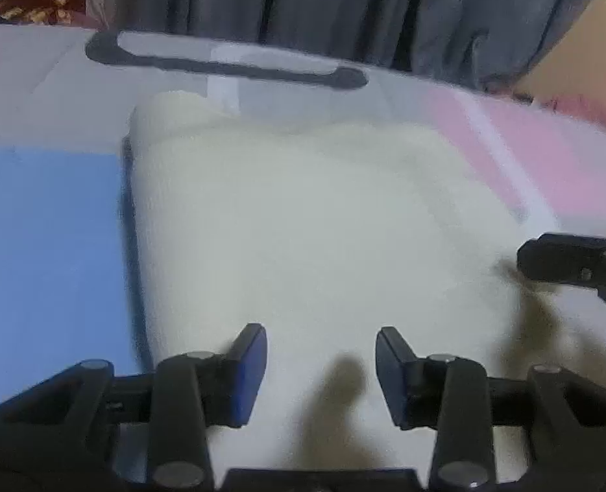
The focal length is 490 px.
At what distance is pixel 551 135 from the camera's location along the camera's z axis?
15.49 inches

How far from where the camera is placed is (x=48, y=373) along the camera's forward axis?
15.7 cm

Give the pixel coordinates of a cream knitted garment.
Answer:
(308, 223)

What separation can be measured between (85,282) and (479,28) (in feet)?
3.923

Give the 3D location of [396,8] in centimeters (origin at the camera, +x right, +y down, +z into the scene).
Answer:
(23.5, -60.4, 109.3)

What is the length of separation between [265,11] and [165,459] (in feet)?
3.907

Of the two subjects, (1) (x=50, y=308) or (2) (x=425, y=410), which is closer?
(2) (x=425, y=410)

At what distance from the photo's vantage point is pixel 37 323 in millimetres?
170

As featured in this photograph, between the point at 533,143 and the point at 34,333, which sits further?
the point at 533,143

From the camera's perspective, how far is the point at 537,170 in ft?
1.112

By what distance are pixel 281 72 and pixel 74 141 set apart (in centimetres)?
17.8

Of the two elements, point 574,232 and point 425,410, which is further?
point 574,232

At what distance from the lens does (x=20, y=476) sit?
5.5 cm

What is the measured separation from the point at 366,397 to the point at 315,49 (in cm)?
117.1

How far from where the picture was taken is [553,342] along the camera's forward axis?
0.200m

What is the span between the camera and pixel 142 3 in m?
1.025

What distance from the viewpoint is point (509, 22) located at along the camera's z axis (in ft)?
3.489

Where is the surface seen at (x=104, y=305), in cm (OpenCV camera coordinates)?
(-8.2, 2.5, 18.4)
